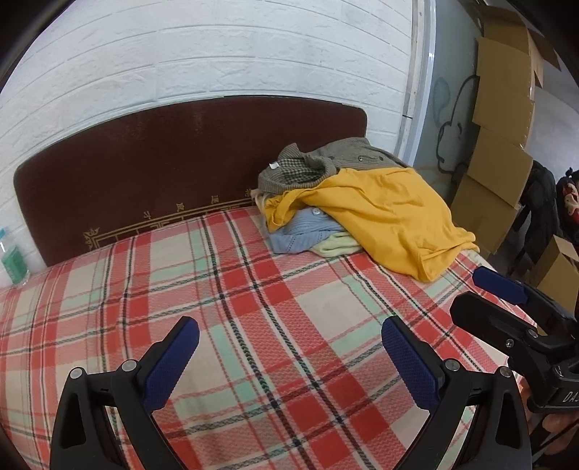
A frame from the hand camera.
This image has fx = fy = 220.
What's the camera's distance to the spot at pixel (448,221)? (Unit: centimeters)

36.0 centimeters

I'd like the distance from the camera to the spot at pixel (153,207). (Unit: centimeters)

38.8 centimeters

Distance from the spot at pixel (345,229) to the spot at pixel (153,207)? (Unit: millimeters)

376 millimeters

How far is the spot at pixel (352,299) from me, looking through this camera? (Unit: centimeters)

27.9 centimeters

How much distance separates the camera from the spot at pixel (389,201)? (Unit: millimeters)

353 millimeters

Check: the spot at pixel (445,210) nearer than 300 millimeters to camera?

No

